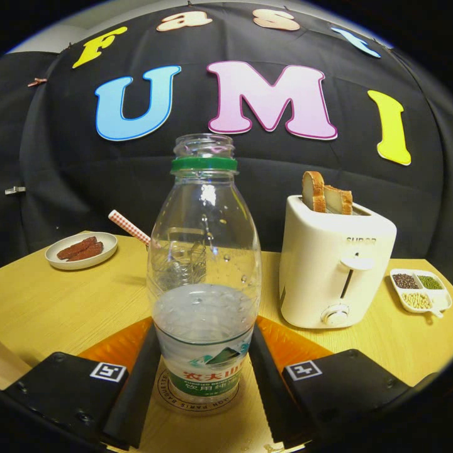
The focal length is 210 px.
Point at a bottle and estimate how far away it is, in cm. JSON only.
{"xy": [204, 262], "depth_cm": 9.0}
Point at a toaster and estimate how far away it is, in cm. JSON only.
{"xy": [336, 244], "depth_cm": 16.8}
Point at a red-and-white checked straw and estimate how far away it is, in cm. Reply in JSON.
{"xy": [115, 216], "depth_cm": 22.4}
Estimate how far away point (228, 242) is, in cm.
9.1
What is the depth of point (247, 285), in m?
0.10
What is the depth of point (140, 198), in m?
0.60
